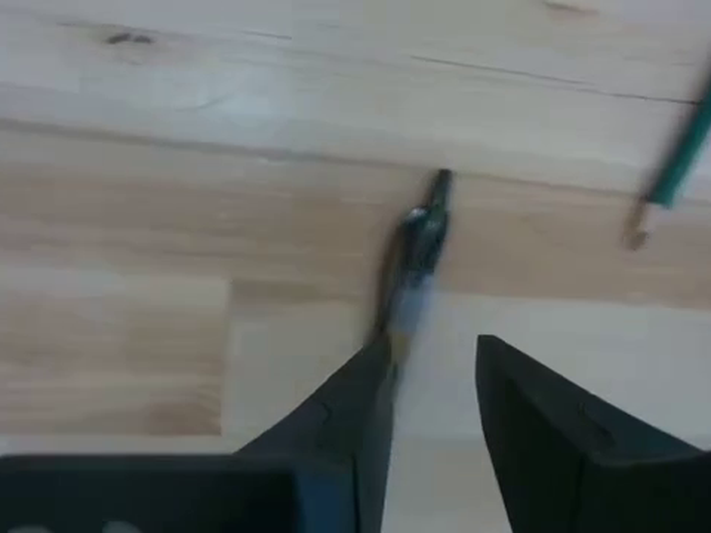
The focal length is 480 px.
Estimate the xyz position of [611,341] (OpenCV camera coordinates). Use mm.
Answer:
(82, 24, 148)

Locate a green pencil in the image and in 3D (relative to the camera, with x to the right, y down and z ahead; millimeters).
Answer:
[707, 96], at (112, -54, 144)

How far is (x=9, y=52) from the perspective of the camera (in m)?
0.122

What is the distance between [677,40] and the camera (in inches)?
5.57

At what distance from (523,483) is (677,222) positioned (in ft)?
0.380

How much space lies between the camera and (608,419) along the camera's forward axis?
0.209 ft

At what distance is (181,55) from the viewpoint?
0.414 feet

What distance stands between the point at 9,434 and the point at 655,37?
0.215 m

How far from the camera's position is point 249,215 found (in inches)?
5.19

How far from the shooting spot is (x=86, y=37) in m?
0.123

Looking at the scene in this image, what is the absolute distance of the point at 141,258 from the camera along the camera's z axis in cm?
13.0

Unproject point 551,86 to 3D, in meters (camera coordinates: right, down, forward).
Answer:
(0.058, -0.053, 0.138)

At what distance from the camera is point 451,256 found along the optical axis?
139mm

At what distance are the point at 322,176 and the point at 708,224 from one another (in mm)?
126

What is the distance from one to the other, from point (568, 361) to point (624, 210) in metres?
0.051
